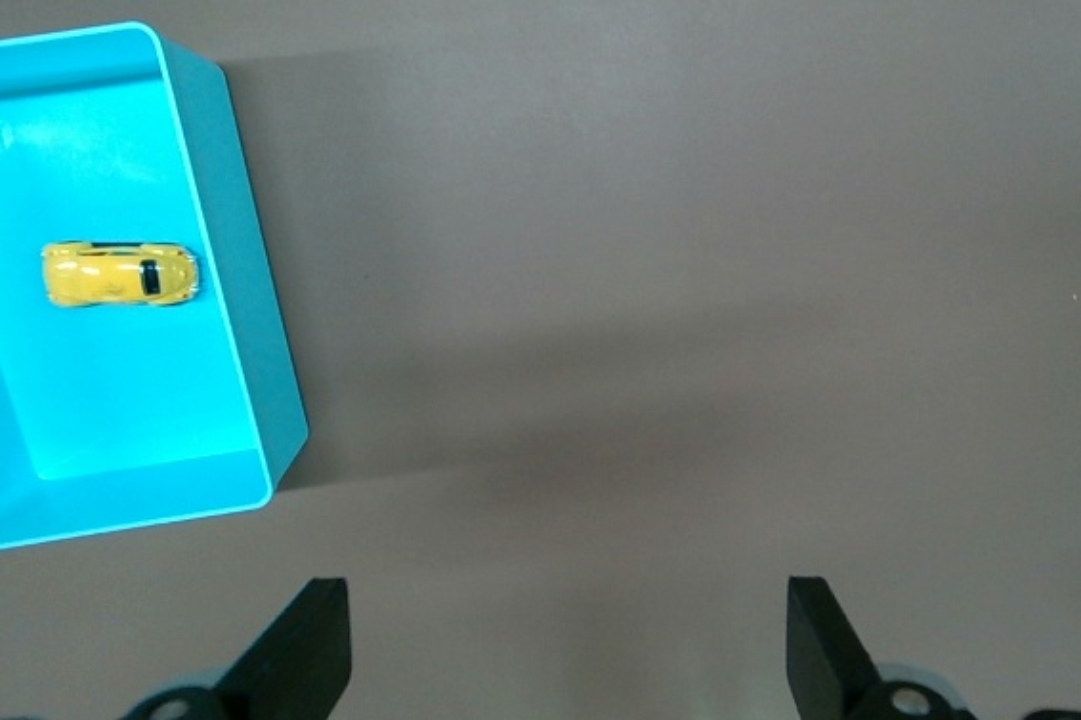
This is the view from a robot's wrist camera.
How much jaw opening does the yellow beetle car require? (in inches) 1.7
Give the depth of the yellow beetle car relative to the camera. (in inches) 20.7
